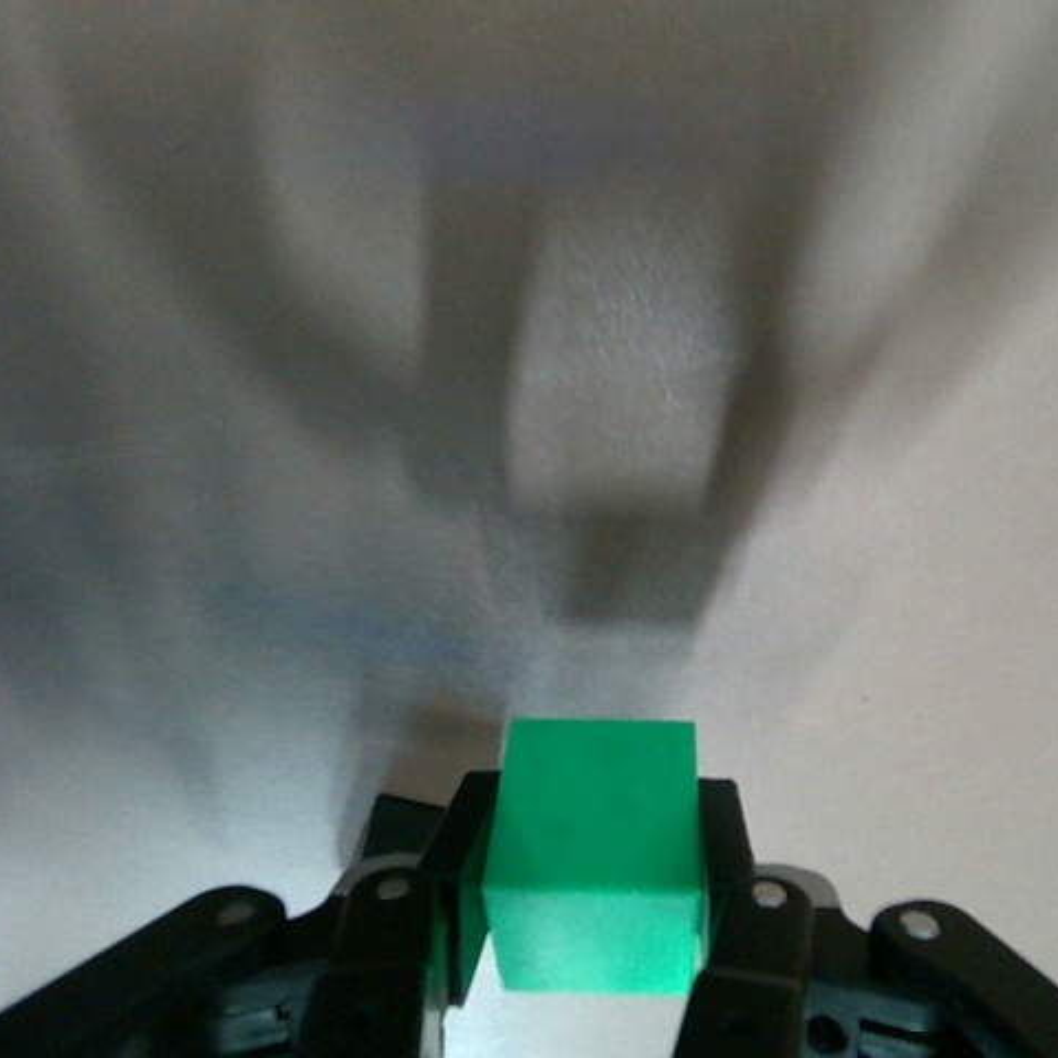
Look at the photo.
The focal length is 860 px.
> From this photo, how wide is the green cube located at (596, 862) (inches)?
1.3
